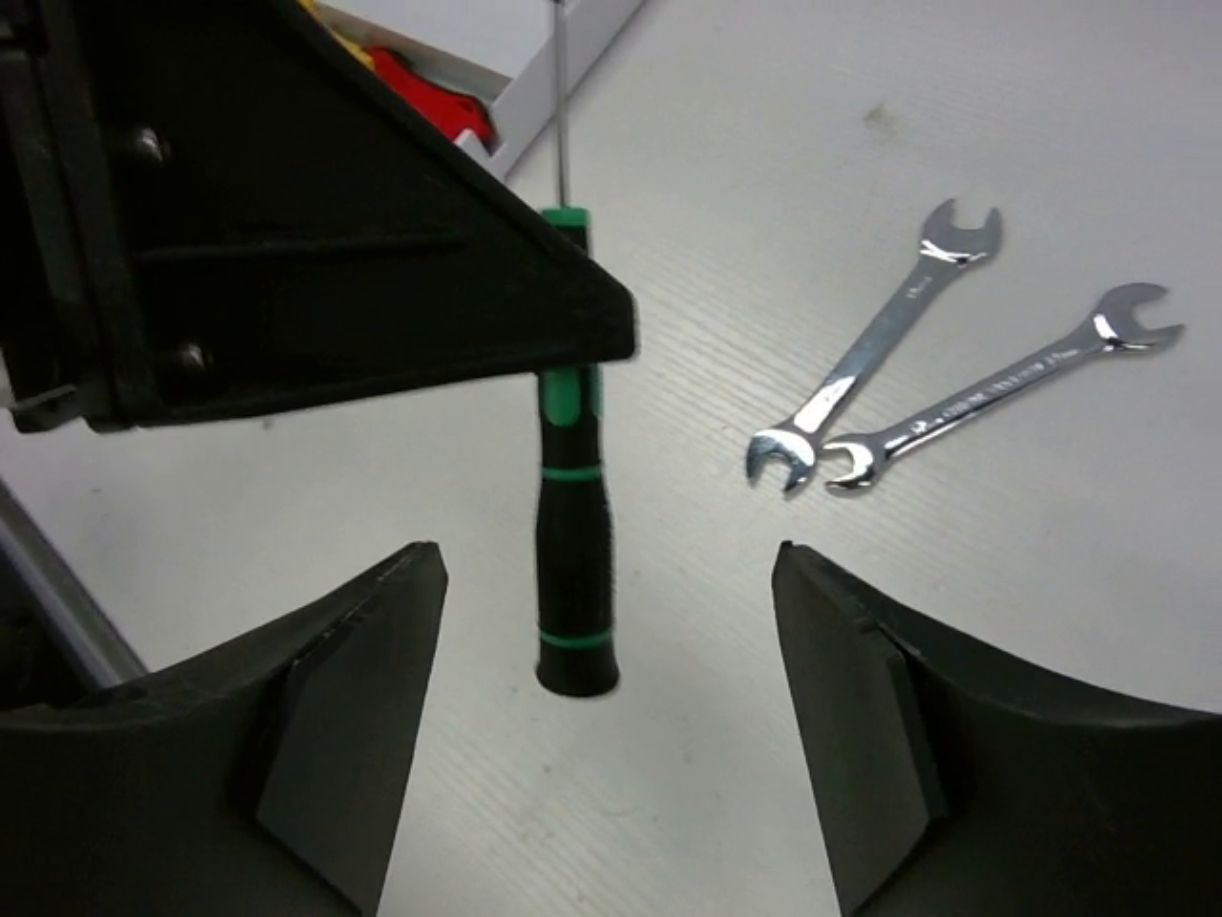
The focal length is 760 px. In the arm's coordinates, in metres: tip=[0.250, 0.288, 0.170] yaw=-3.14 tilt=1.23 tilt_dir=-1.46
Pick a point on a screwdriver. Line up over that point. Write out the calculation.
Screwdriver: at (575, 558)
Where the gripper would land: (609, 563)
Offset right in the image ≈ -0.006 m
Offset up in the image ≈ 0.001 m
Image right, in the arm's axes = (cos(yaw), sin(yaw)) = (cos(-3.14), sin(-3.14)) = (-1.000, -0.002)
Image up, in the arm's axes = (-sin(yaw), cos(yaw)) = (0.002, -1.000)
Move = offset right × image right + offset up × image up = -0.006 × (-1.000, -0.002) + 0.001 × (0.002, -1.000) = (0.006, -0.001) m
Target = tip + move = (0.250, 0.288) + (0.006, -0.001) = (0.256, 0.287) m
Distance to move = √(0.006² + (-0.001)²) = 0.006 m
Lined up before the move (within 0.02 m)? 0.006 < 0.02, so yes
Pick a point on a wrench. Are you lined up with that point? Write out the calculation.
Wrench: at (948, 249)
Where the gripper would land: (609, 563)
Offset right in the image ≈ 0.103 m
Offset up in the image ≈ 0.164 m
Image right, in the arm's axes = (cos(yaw), sin(yaw)) = (cos(-3.14), sin(-3.14)) = (-1.000, -0.002)
Image up, in the arm's axes = (-sin(yaw), cos(yaw)) = (0.002, -1.000)
Move = offset right × image right + offset up × image up = 0.103 × (-1.000, -0.002) + 0.164 × (0.002, -1.000) = (-0.103, -0.164) m
Target = tip + move = (0.250, 0.288) + (-0.103, -0.164) = (0.147, 0.124) m
Distance to move = √((-0.103)² + (-0.164)²) = 0.194 m
Lined up (within 0.02 m)? 0.194 ≥ 0.02, so no
